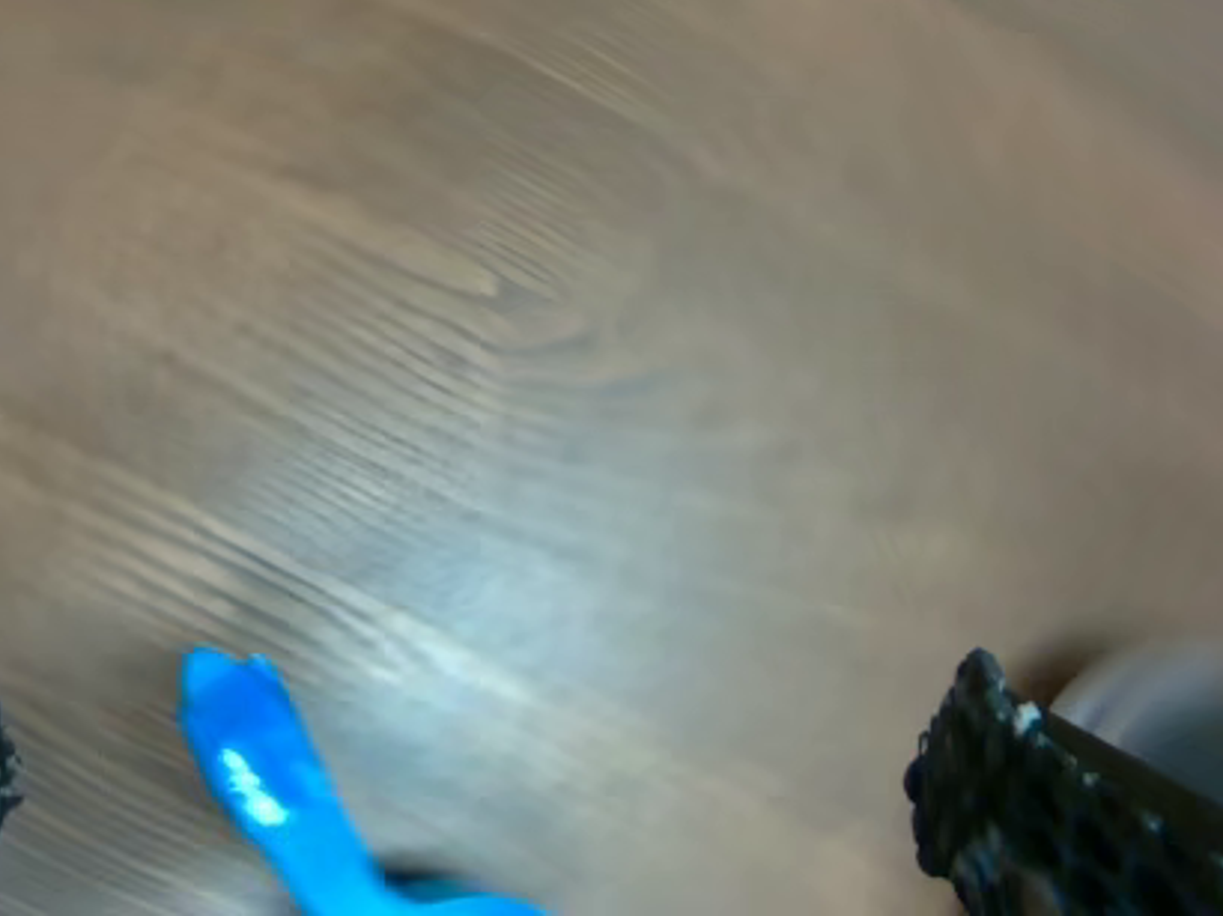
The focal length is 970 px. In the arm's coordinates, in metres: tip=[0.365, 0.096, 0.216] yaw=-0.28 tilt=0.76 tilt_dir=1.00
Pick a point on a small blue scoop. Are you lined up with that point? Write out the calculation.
Small blue scoop: at (252, 747)
Going straight down, the gripper lands at: (287, 666)
Error right in the image ≈ -0.012 m
Error up in the image ≈ -0.020 m
Image right, in the arm's axes = (cos(yaw), sin(yaw)) = (cos(-0.28), sin(-0.28)) = (0.961, -0.276)
Image up, in the arm's axes = (-sin(yaw), cos(yaw)) = (0.276, 0.961)
Move = error right × image right + error up × image up = -0.012 × (0.961, -0.276) + (-0.020) × (0.276, 0.961) = (-0.017, -0.016) m
New position = tip + move = (0.365, 0.096) + (-0.017, -0.016) = (0.348, 0.080) m
Distance to move = √((-0.017)² + (-0.016)²) = 0.023 m
Lined up (within 0.02 m)? 0.023 ≥ 0.02, so no
